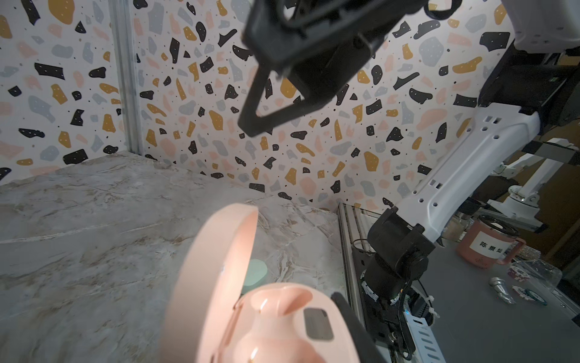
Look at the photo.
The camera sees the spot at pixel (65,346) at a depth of 222 mm.
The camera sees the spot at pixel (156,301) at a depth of 285 mm.
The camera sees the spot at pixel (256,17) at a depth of 70 mm.
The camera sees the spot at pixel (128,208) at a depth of 431 mm.
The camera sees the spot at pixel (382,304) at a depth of 349 mm.
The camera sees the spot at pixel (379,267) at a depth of 353 mm.
